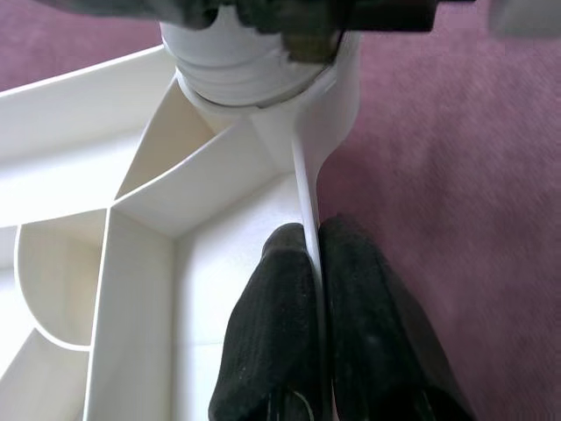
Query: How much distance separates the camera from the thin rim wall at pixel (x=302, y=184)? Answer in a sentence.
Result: Its depth is about 9.3 cm.
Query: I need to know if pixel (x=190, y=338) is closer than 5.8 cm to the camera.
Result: nope
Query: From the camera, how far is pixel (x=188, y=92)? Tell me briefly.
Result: Maybe 11.0 cm.
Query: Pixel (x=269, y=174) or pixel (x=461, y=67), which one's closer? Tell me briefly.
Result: Pixel (x=269, y=174), I think.
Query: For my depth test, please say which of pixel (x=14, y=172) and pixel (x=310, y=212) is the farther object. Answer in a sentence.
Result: Pixel (x=14, y=172) is the more distant one.
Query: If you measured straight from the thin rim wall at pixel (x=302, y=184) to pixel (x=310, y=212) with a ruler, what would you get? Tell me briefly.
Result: Roughly 0.9 cm in a straight line.
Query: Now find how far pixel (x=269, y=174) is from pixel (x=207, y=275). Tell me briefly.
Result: About 5.0 cm.
